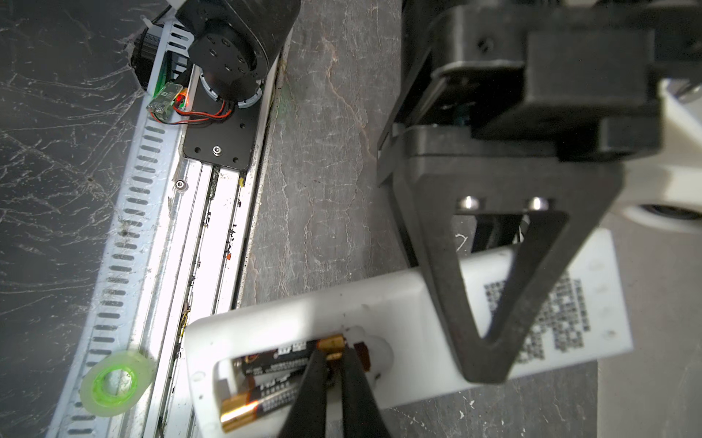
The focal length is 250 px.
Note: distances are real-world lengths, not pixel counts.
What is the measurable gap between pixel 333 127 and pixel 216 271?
0.753 feet

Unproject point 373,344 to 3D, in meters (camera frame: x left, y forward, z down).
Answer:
(-0.015, 0.097, 0.046)

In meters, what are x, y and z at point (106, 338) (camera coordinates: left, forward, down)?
(0.225, 0.241, 0.110)

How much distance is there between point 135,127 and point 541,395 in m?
0.722

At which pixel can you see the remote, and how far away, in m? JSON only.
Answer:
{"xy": [399, 303], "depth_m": 0.097}

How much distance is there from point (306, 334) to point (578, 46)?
11.0cm

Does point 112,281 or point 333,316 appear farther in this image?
point 112,281

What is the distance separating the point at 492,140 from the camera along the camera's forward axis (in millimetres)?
75

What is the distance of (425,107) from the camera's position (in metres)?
0.081

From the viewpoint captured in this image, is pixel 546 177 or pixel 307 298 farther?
pixel 307 298

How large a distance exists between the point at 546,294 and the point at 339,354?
7.6 cm

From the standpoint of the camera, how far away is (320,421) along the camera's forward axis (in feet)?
0.197

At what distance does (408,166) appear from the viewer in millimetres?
78

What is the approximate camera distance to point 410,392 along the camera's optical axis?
0.097 meters

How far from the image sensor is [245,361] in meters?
0.096

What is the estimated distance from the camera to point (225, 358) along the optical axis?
9.4cm

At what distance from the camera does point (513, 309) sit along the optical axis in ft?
0.286

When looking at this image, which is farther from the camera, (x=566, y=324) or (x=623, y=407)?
(x=623, y=407)
